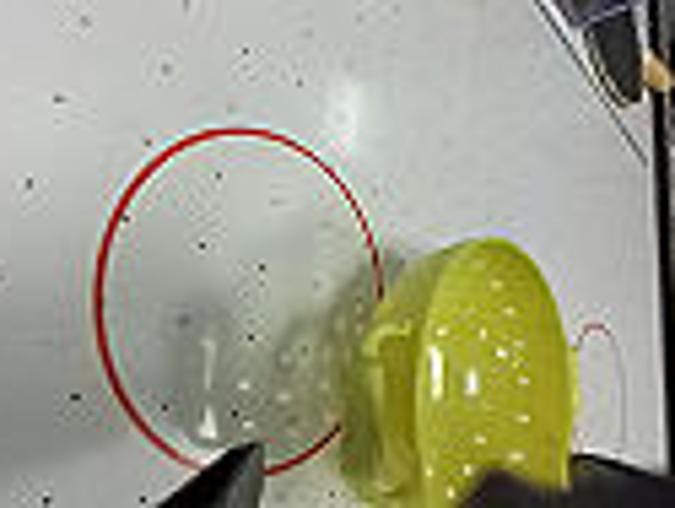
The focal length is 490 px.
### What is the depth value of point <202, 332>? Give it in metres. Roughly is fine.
around 0.16 metres

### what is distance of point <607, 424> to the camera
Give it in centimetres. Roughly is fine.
around 41 centimetres

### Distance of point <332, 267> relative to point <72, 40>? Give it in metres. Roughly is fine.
around 0.12 metres

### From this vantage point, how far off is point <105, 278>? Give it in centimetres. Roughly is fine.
around 14 centimetres

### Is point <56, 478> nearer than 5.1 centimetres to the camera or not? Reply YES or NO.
NO

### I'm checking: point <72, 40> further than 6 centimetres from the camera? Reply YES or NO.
YES

